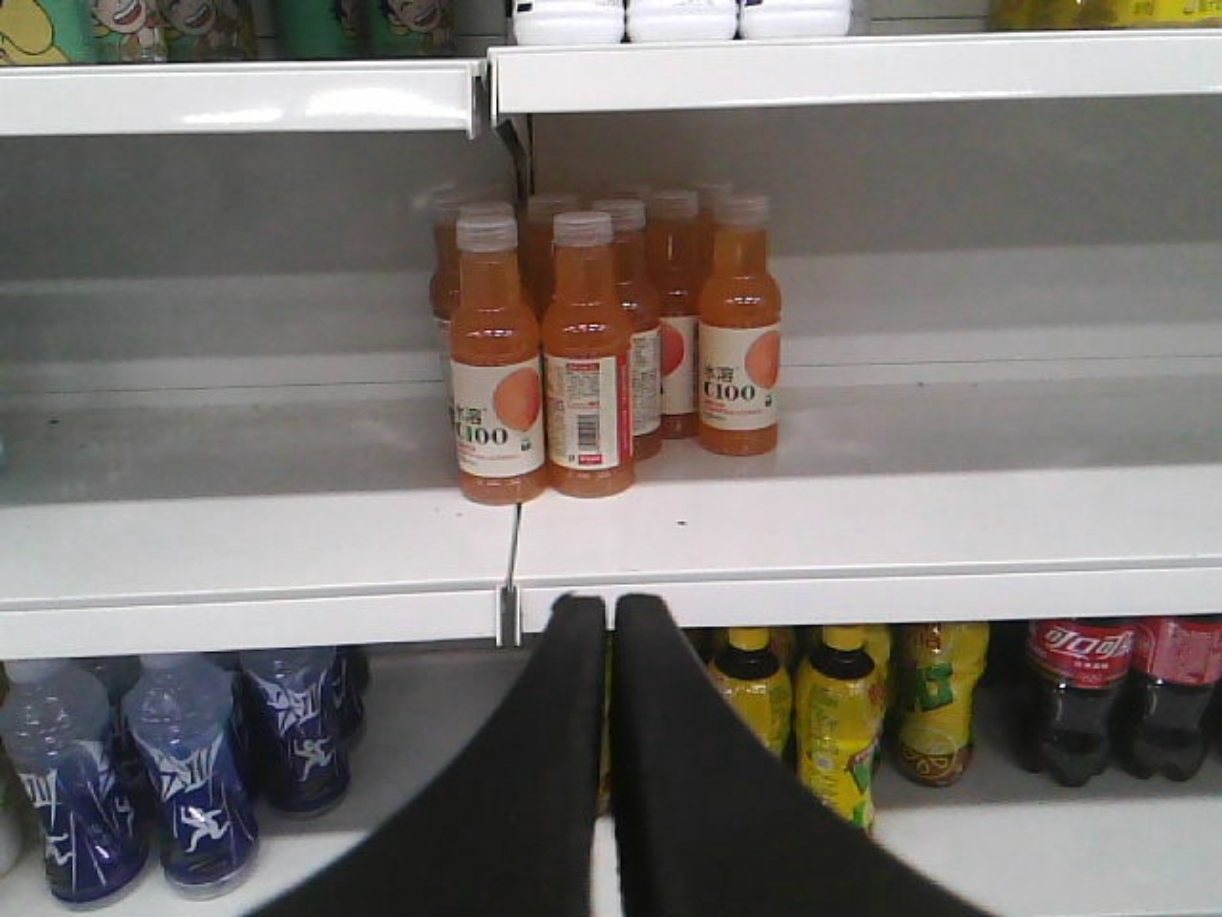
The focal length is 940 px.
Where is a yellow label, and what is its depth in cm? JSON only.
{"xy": [837, 715], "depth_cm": 68.5}
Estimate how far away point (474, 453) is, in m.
0.661
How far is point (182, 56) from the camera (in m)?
0.608
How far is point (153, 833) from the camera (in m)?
0.755
